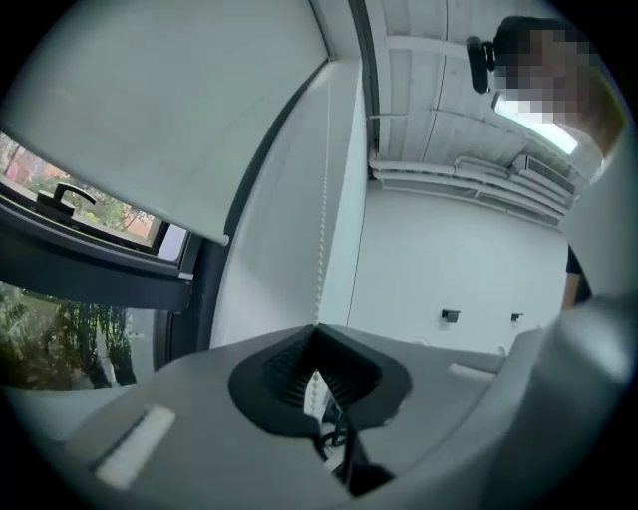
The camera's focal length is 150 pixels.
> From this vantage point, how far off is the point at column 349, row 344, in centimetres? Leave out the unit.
7.6
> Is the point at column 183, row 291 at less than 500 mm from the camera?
yes
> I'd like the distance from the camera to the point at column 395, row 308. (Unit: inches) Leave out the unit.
55.1
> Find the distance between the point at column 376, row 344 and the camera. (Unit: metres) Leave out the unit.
0.073
